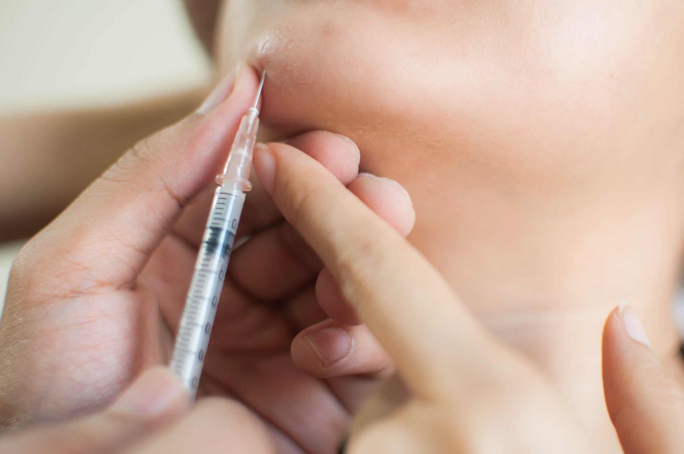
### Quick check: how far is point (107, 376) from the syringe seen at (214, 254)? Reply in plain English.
I'd say 3.7 centimeters.

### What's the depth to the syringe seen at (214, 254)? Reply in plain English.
11.8 centimeters or so.

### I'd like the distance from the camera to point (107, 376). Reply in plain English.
It's about 11.9 centimeters away.

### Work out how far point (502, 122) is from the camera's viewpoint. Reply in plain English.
Roughly 11.8 centimeters.

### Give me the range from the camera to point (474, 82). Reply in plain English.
Estimated at 11.6 centimeters.

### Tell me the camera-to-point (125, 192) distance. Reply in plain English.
Depth: 12.6 centimeters.

